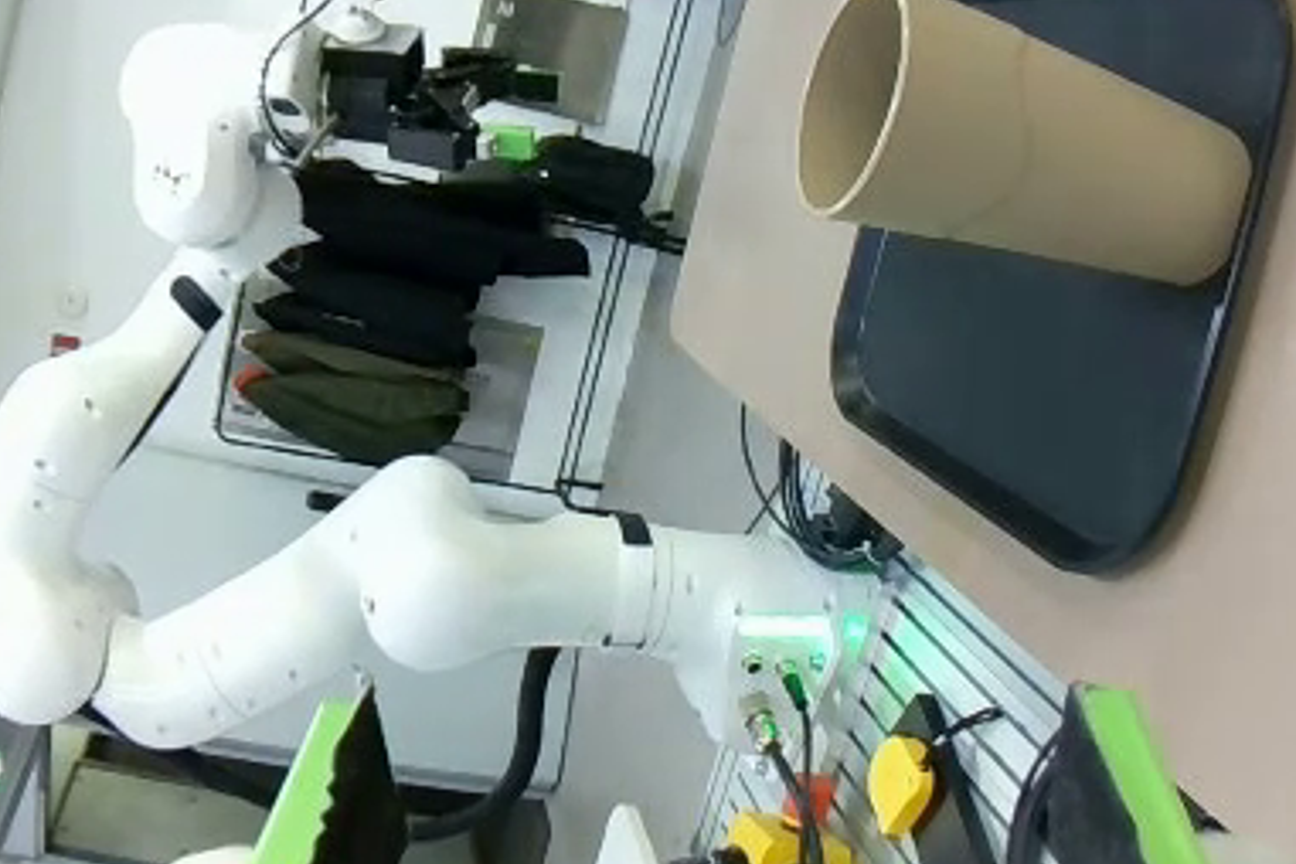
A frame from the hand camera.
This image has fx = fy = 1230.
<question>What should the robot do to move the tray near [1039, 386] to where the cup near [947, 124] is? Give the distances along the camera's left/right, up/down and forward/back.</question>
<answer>left 7.9 centimeters, up 8.6 centimeters and back 17.2 centimeters</answer>
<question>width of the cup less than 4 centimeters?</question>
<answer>no</answer>
